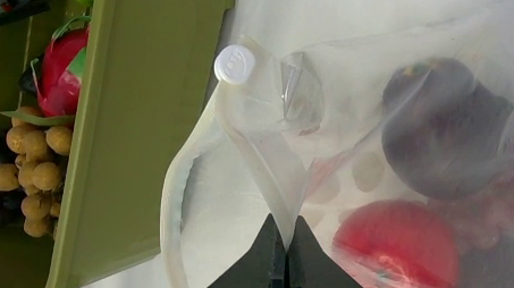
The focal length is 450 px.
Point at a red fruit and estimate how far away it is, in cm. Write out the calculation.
Pixel: (396, 237)
Opposite edges: (355, 211), (456, 282)
Size in the image = √((456 − 355)² + (282 − 211)²) = 123 px
Actual size ≈ 7.5 cm
Distance = focal length × actual size / size in the image = 450 × 7.5 / 123 = 27.4 cm
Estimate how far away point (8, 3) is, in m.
0.344
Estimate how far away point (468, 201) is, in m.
0.295
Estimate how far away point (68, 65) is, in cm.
40.9
